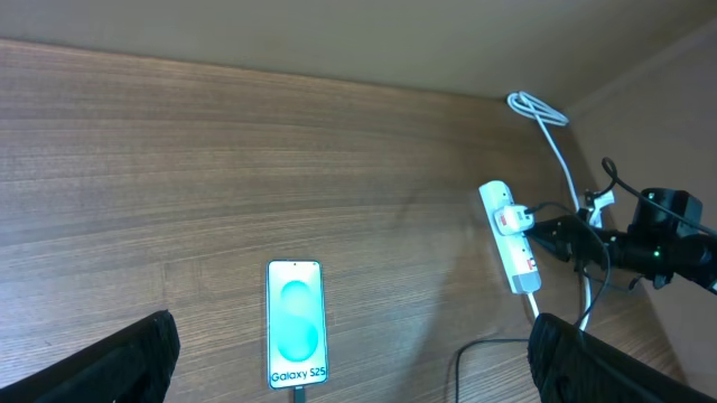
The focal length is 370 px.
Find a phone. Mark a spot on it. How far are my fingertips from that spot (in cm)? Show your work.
Where the fingertips would meet: pixel (355, 330), depth ≈ 9.5 cm
Phone: pixel (297, 352), depth ≈ 42.3 cm
Ahead = object depth − fingertip depth = 42.3 − 9.5 = 32.8 cm
Right of the fingertips ≈ -7.2 cm
Down from the fingertips ≈ 14.1 cm
Total distance = √(ahead² + right² + down²) = √(32.8² + (-7.2)² + 14.1²) = 36.4 cm
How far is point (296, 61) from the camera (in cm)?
55.7
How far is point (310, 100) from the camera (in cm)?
57.7
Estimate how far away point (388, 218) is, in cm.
55.9
